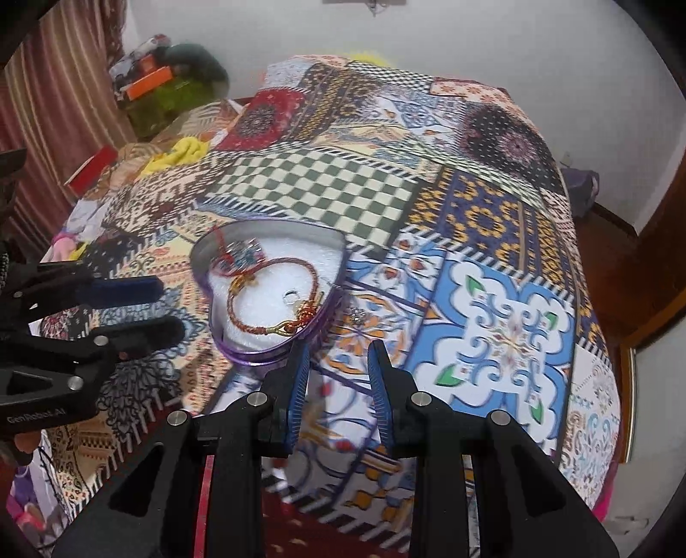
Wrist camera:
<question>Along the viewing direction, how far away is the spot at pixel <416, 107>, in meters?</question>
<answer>It's 0.485 meters away.</answer>
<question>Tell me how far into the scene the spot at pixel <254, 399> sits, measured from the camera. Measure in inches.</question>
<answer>Roughly 3.0 inches from the viewpoint.</answer>
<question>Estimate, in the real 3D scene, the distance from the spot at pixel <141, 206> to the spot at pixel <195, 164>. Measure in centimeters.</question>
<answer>About 9.1 centimeters, straight-line.</answer>
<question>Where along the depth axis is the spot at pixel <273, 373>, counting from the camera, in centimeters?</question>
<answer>It's 9.4 centimeters away.</answer>
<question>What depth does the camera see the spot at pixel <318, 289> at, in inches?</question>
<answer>6.1 inches.</answer>
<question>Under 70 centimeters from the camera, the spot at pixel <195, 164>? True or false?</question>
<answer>True.</answer>
